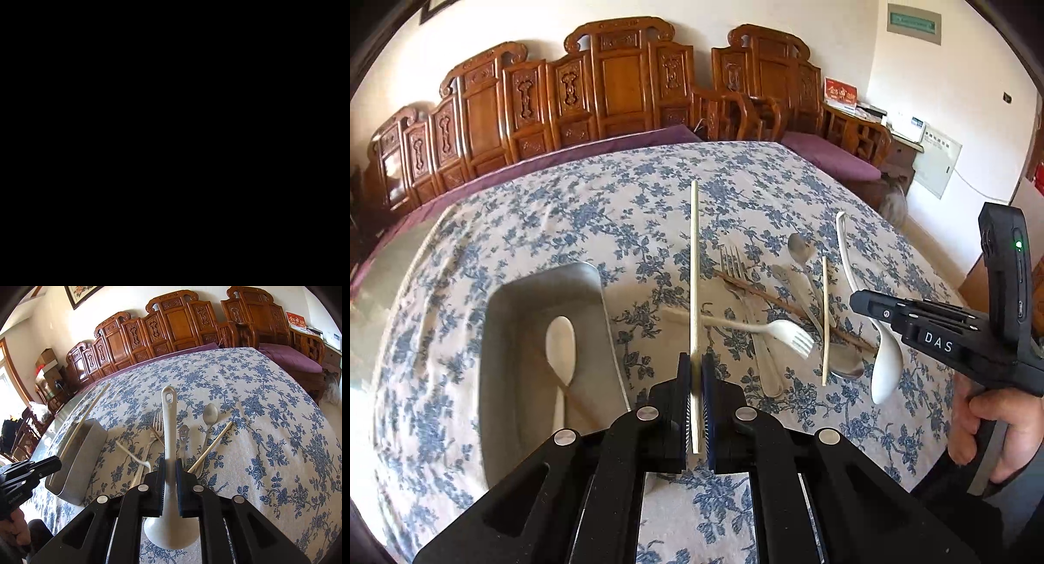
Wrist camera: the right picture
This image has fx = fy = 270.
[request] Please compute the straight-line distance between the white plastic fork located at x=767, y=329 and the floral counter located at x=567, y=208.
[reply] 0.38 meters
[request] How far away does the metal tray located at x=497, y=347 sit from the point where this was shot?
[reply] 0.20 meters
[request] What's the camera depth reading for the white spoon located at x=562, y=347?
[reply] 0.22 meters
[request] Camera distance of the metal fork located at x=741, y=295?
[reply] 0.29 meters
[request] Give the 3D distance separating the spot at x=640, y=215 and the spot at x=823, y=293.
[reply] 0.28 meters
[request] Report the depth value at the floral counter located at x=567, y=208.
[reply] 0.41 meters
[request] Report the point-to-point distance between the metal tray located at x=497, y=347 and the white spoon located at x=562, y=347.
[reply] 0.07 meters
